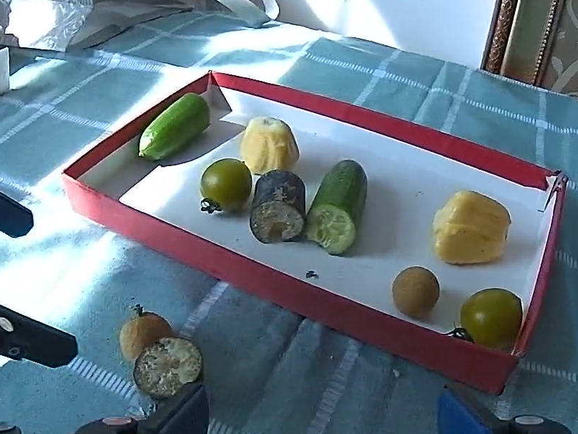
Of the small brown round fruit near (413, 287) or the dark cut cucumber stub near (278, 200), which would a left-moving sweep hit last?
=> the dark cut cucumber stub
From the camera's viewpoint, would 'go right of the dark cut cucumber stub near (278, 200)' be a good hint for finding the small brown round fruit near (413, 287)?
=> yes
